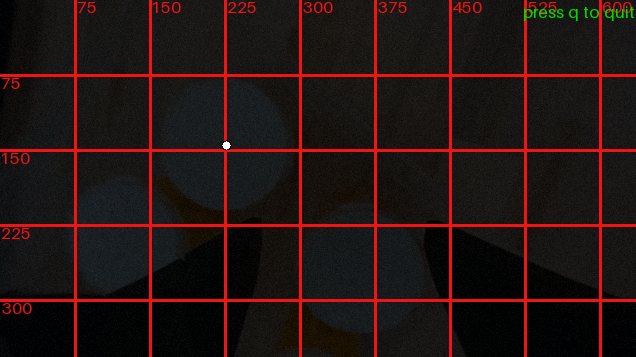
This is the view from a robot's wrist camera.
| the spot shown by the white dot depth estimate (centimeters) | 11 |
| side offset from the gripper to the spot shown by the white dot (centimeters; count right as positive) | -4 |
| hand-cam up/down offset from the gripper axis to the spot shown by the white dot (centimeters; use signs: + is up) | +3 |
